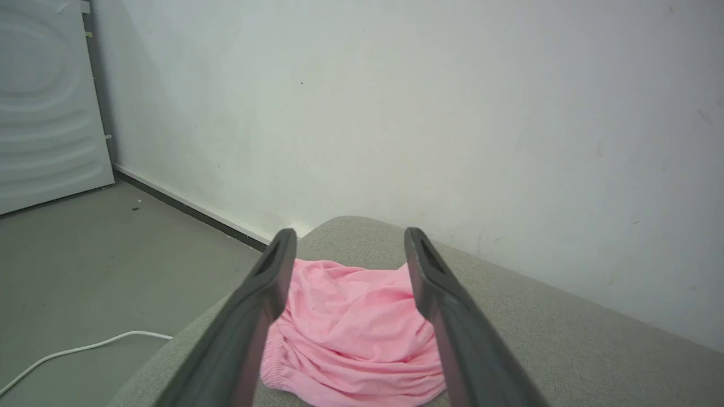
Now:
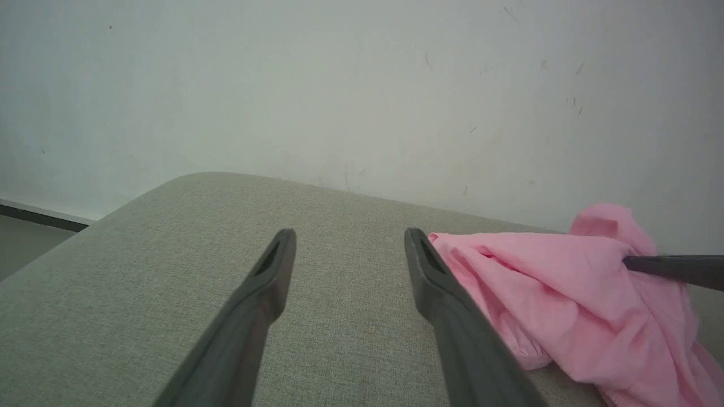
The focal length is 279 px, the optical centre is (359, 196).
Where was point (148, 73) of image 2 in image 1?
[321, 121]
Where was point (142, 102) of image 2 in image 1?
[310, 142]
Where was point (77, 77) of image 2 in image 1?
[263, 113]
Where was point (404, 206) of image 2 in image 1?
[557, 295]
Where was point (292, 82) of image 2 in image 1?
[448, 147]
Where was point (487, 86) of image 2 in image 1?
[664, 183]
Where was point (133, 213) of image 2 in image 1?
[320, 254]
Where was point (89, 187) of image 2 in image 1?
[244, 198]
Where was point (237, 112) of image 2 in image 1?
[389, 164]
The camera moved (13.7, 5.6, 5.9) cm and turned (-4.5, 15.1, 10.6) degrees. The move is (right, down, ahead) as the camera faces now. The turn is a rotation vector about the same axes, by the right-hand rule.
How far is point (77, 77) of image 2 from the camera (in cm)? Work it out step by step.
Same point in image 1: (263, 113)
Lens distortion: too large to triangulate
Depth by eye ≈ 59.9 cm
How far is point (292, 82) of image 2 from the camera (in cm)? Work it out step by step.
Same point in image 1: (448, 147)
Lens distortion: small
Corrected for the turn = (448, 147) rotated by (4.5, -15.1, -10.6) degrees = (361, 118)
Parallax in x = 361 − 292 = 69 px
Pixels from centre = 361 − 359 = 2 px
Depth = (focal length × move right − pixels from centre × move ahead) / parallax = (279 × 13.7 − 2 × 5.9) / 69 = (3822.3 − 11.8) / 69 = 3810.5 / 69 = 55.2 cm
